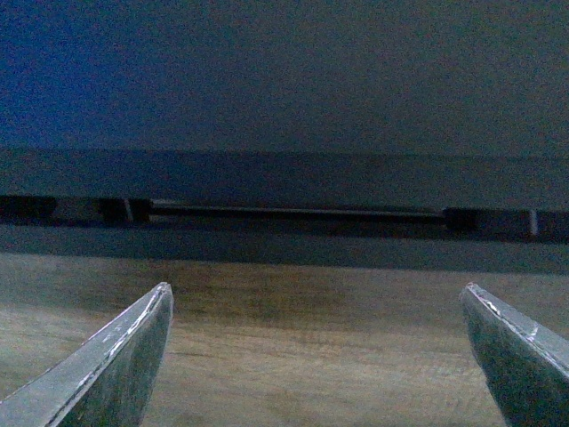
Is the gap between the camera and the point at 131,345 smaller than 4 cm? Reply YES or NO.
NO

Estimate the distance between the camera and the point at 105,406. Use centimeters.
7.0 cm from the camera.

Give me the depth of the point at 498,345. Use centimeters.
Roughly 8.5 cm from the viewpoint.

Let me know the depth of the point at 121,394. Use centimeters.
Depth: 7.6 cm.

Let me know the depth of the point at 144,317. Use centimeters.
About 8.4 cm.

